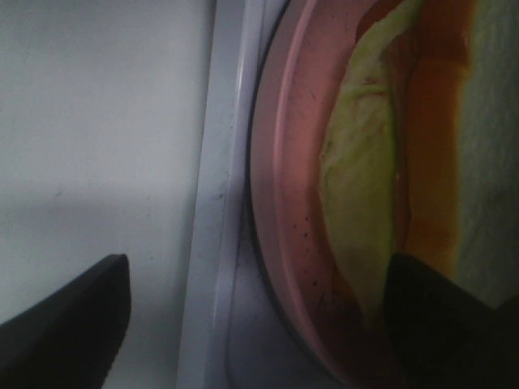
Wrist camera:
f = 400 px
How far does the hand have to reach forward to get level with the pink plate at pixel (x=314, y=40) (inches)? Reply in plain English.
Ignoring sideways offset, the pink plate at pixel (x=314, y=40) is ahead of the fingertips along the gripper's axis by 2.7 inches.
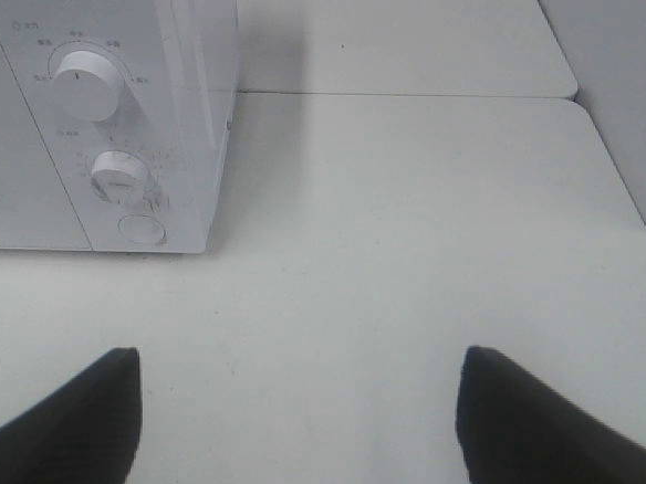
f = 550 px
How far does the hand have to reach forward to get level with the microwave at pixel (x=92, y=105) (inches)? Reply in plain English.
Ignoring sideways offset, the microwave at pixel (x=92, y=105) is ahead of the fingertips along the gripper's axis by 9.0 inches.
